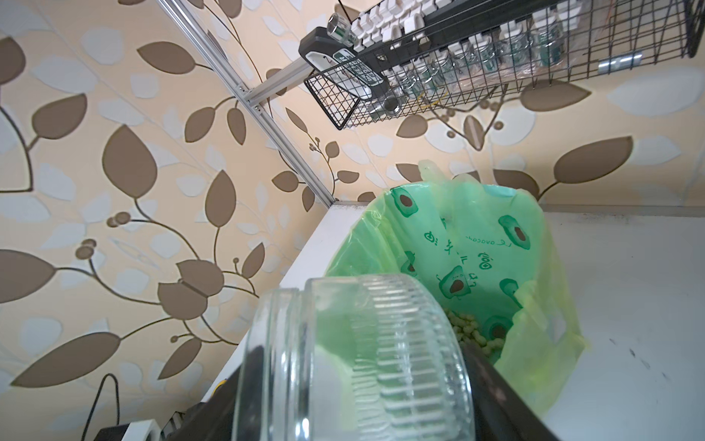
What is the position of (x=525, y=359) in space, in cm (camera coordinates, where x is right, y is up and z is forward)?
(12.0, -8.9, 17.3)

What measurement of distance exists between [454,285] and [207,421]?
1.341ft

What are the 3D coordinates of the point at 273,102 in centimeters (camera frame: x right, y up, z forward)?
(-22.8, 32.0, 73.7)

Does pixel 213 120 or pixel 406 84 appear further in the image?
pixel 213 120

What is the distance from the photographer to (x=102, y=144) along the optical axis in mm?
585

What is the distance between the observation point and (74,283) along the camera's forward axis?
57.6cm

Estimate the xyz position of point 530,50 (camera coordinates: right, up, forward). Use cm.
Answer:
(16.2, 14.4, 22.1)

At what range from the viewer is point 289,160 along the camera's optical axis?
0.882 meters

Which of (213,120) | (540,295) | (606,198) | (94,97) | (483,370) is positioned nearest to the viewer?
(483,370)

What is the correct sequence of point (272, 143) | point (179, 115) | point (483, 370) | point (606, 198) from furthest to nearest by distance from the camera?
point (272, 143)
point (179, 115)
point (606, 198)
point (483, 370)

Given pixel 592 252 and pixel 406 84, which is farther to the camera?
pixel 592 252

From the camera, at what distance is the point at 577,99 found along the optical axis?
359 mm

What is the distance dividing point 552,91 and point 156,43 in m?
0.856

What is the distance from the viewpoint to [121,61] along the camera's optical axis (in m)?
0.593

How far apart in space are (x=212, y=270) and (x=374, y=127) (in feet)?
1.943

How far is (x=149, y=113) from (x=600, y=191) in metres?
0.981

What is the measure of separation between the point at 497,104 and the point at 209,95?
0.724m

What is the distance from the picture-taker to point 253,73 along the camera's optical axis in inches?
27.02

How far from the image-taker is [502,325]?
0.402m

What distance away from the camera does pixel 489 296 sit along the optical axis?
15.64 inches

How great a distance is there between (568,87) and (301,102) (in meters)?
0.558

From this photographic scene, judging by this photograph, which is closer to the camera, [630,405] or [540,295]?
[540,295]

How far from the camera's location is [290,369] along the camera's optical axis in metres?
0.085
